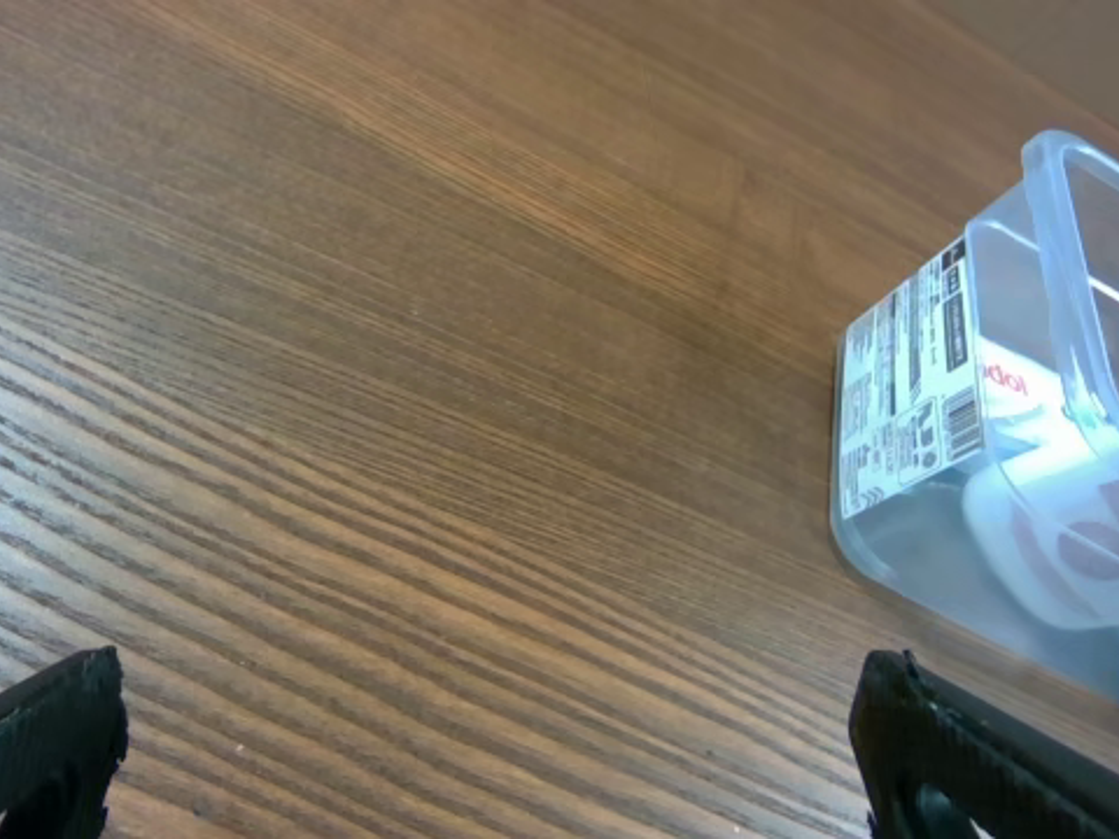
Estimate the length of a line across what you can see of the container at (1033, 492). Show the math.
Real size ≈ 17.4 cm
Edge pixels: (1035, 138), (1035, 658)
Size in pixels = 658 - 138 = 520 px
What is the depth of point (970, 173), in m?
0.425
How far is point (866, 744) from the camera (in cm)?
9.2
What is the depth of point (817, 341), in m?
0.305
